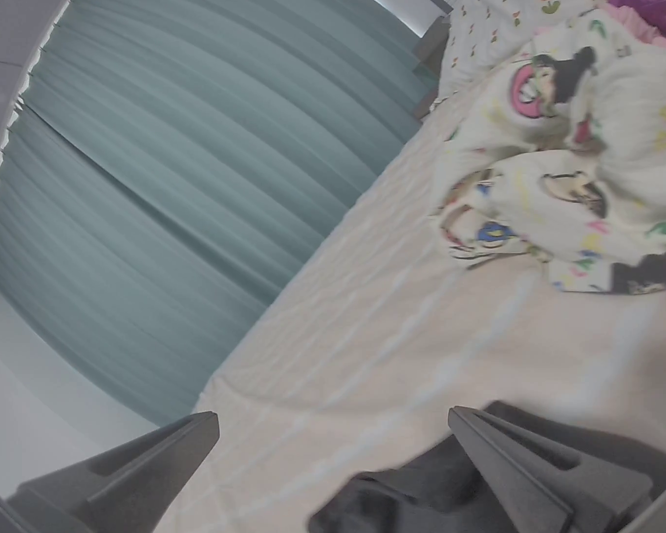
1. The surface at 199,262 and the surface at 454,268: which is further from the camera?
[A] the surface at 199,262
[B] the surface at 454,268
[A]
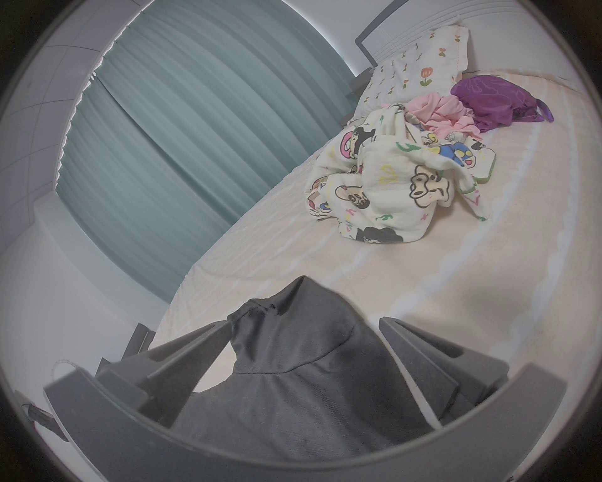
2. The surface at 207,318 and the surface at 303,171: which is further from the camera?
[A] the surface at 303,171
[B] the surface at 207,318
[A]
